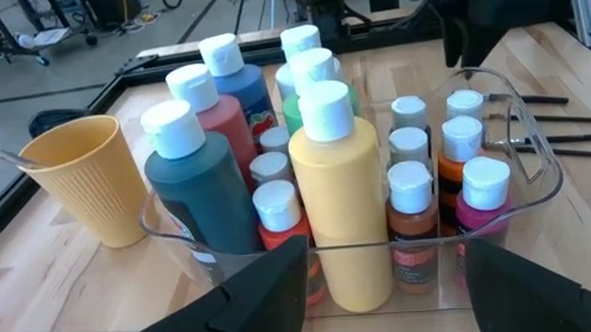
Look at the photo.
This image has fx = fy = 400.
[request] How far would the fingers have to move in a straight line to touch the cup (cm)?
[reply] Approximately 31.8 cm.
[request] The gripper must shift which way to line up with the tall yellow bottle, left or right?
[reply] Left.
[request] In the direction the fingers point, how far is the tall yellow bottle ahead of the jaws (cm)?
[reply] Approximately 10.2 cm.
